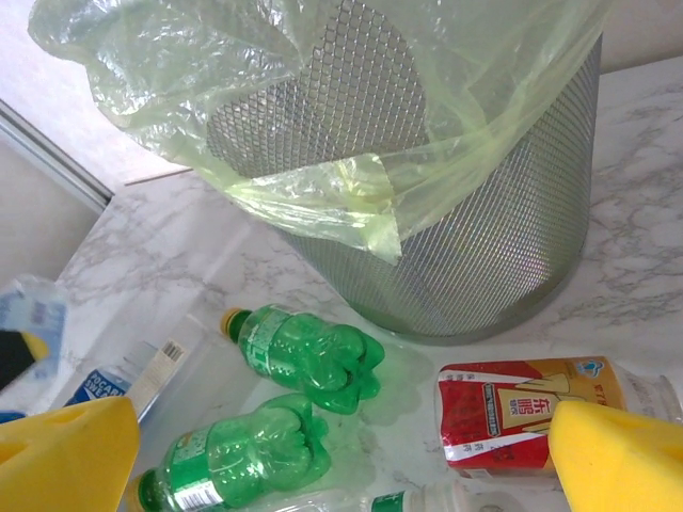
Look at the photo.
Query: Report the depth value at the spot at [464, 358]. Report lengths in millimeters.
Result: It's 304 millimeters away.
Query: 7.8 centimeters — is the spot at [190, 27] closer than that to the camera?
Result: no
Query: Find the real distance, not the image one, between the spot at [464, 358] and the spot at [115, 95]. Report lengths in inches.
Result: 10.4 inches or so.
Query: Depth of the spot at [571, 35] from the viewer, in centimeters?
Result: Its depth is about 13.1 centimeters.
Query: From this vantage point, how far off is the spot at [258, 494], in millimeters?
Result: It's 276 millimeters away.
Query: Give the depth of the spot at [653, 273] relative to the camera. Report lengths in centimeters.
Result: The camera is 28.0 centimeters from the spot at [653, 273].
